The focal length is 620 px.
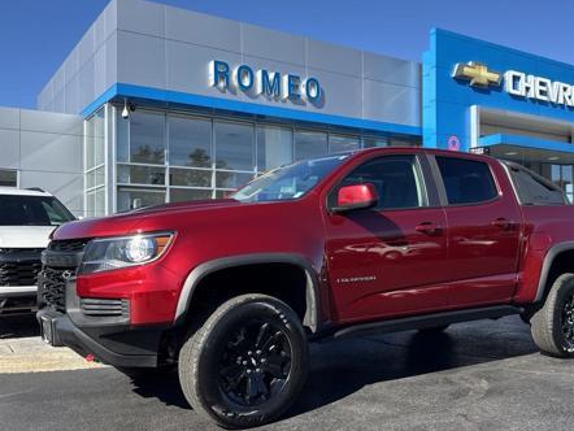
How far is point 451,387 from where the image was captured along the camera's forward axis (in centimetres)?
479

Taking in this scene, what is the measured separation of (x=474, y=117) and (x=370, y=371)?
1935cm

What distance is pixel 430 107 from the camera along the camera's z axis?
72.6 feet

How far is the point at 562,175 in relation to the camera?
29840 mm

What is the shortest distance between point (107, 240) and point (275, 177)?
66.0 inches

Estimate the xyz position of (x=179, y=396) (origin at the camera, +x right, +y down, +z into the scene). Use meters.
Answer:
(-0.81, 1.38, 4.74)

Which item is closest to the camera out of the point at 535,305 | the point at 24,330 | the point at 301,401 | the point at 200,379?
the point at 200,379

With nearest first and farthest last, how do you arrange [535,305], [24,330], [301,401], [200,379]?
[200,379]
[301,401]
[535,305]
[24,330]

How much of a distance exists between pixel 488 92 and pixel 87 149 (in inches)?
584

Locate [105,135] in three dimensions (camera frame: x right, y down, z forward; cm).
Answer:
(-485, -214, 1703)

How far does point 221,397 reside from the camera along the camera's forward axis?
12.6 ft

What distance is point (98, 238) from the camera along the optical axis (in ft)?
13.0

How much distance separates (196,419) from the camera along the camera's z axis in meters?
4.18

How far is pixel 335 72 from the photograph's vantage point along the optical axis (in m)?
20.4

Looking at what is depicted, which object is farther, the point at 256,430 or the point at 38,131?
the point at 38,131

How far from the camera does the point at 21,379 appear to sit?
5463 mm

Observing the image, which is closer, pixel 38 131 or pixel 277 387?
pixel 277 387

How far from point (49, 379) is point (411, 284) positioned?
3213mm

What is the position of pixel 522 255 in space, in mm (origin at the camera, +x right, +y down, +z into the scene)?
(2119, 356, 5399)

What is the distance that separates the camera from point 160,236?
3802 millimetres

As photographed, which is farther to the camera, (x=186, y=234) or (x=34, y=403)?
(x=34, y=403)

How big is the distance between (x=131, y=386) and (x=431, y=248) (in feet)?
8.74

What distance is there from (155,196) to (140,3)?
5.21m
